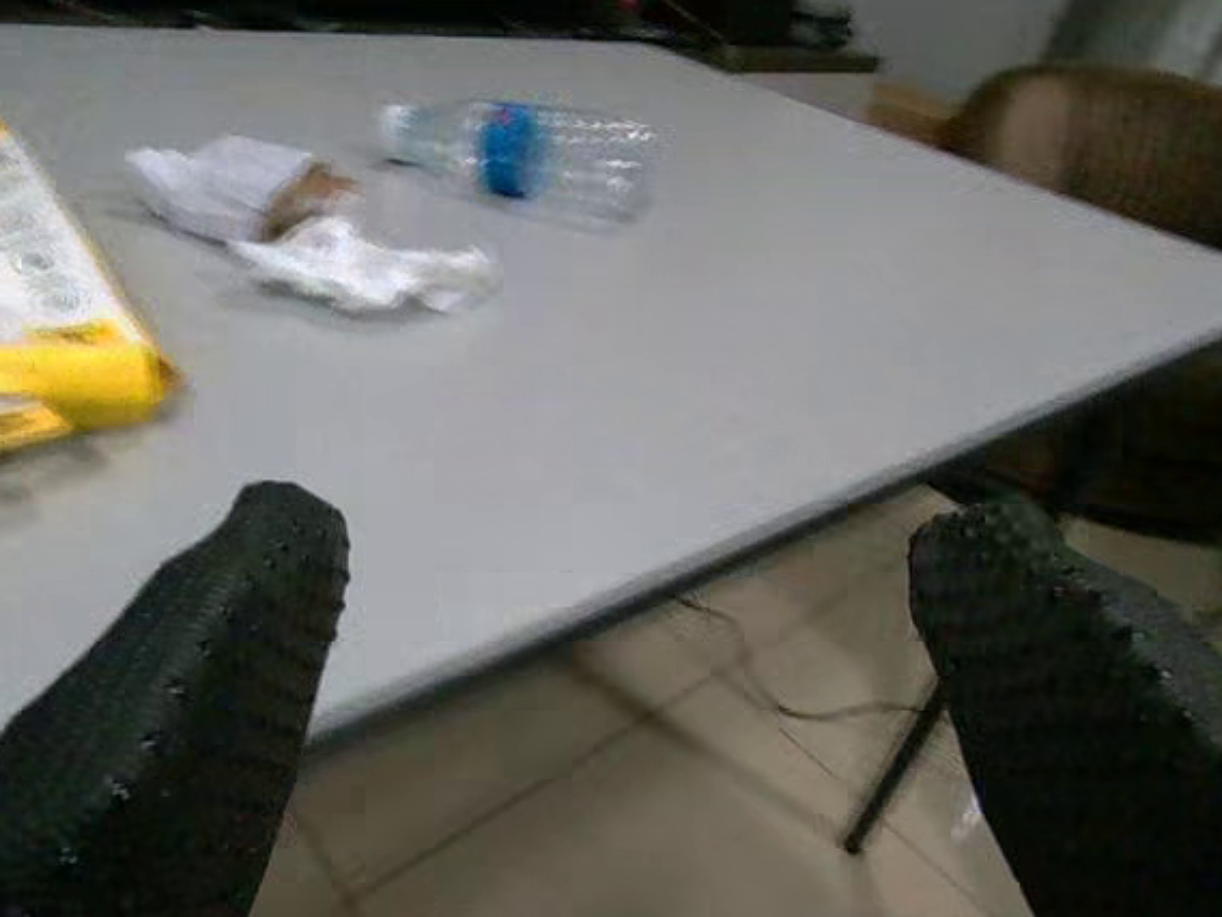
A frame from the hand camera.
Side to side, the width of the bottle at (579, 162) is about 48mm.
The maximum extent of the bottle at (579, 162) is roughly 154mm.
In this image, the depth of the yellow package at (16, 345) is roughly 247mm.
